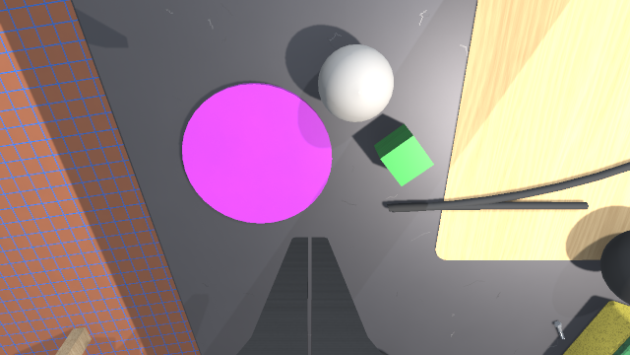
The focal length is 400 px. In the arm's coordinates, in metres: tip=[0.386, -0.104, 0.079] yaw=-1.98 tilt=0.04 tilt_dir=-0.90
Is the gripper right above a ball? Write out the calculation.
Ball: at (355, 83)
Spot straight below the gripper: (305, 122)
Error right in the picture ≈ 0.025 m
Error up in the picture ≈ 0.033 m
Picture right, in the arm's axes = (cos(yaw), sin(yaw)) = (cos(-1.98), sin(-1.98)) = (-0.398, -0.917)
Picture up, in the arm's axes = (-sin(yaw), cos(yaw)) = (0.917, -0.398)
Move = error right * picture right + error up * picture up = 0.025 * (-0.398, -0.917) + 0.033 * (0.917, -0.398) = (0.020, -0.036) m
Goal = tip + move = (0.386, -0.104) + (0.020, -0.036) = (0.406, -0.140) m
Distance to move = sqrt(0.020^2 + (-0.036)^2) = 0.041 m
Lined up (within 0.02 m)? 0.041 >= 0.02, so no
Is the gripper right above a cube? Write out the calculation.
Cube: at (403, 155)
Spot straight below the gripper: (305, 122)
Error right in the picture ≈ 0.059 m
Error up in the picture ≈ -0.015 m
Picture right, in the arm's axes = (cos(yaw), sin(yaw)) = (cos(-1.98), sin(-1.98)) = (-0.398, -0.917)
Picture up, in the arm's axes = (-sin(yaw), cos(yaw)) = (0.917, -0.398)
Move = error right * picture right + error up * picture up = 0.059 * (-0.398, -0.917) + (-0.015) * (0.917, -0.398) = (-0.037, -0.048) m
Goal = tip + move = (0.386, -0.104) + (-0.037, -0.048) = (0.349, -0.152) m
Distance to move = sqrt((-0.037)^2 + (-0.048)^2) = 0.061 m
Lined up (within 0.02 m)? 0.061 >= 0.02, so no
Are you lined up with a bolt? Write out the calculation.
Bolt: at (559, 328)
Spot straight below the gripper: (305, 122)
Error right in the picture ≈ 0.212 m
Error up in the picture ≈ -0.177 m
Picture right, in the arm's axes = (cos(yaw), sin(yaw)) = (cos(-1.98), sin(-1.98)) = (-0.398, -0.917)
Picture up, in the arm's axes = (-sin(yaw), cos(yaw)) = (0.917, -0.398)
Move = error right * picture right + error up * picture up = 0.212 * (-0.398, -0.917) + (-0.177) * (0.917, -0.398) = (-0.247, -0.124) m
Goal = tip + move = (0.386, -0.104) + (-0.247, -0.124) = (0.139, -0.228) m
Distance to move = sqrt((-0.247)^2 + (-0.124)^2) = 0.276 m
Lined up (within 0.02 m)? 0.276 >= 0.02, so no
